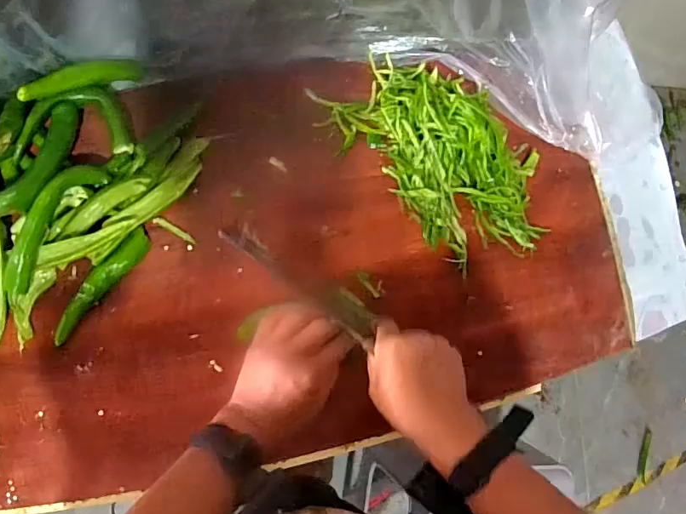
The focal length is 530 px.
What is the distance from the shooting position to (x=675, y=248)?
635 millimetres

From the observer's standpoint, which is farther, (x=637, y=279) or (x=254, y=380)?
(x=637, y=279)

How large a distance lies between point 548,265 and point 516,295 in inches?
2.16

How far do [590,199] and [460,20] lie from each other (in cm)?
28.7

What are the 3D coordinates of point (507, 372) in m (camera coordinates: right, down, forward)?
(0.178, 0.122, 0.534)

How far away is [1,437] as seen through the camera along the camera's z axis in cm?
40.3

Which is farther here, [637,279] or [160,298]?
[637,279]

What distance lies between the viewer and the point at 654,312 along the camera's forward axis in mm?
601

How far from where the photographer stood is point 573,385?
1.305m

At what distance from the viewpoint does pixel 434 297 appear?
1.708 ft

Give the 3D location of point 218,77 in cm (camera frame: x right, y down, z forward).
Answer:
(-12.3, -18.5, 50.2)

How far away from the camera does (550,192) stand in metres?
0.576

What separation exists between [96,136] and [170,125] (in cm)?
7.5

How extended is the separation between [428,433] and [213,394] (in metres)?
0.206

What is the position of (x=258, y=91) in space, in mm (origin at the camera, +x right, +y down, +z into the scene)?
(-83, -170, 512)

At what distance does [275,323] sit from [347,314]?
0.244ft

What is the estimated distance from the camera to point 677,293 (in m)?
0.620

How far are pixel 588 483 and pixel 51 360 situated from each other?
1443 millimetres

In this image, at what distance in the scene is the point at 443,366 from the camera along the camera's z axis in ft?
1.296

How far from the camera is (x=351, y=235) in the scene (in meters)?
0.515
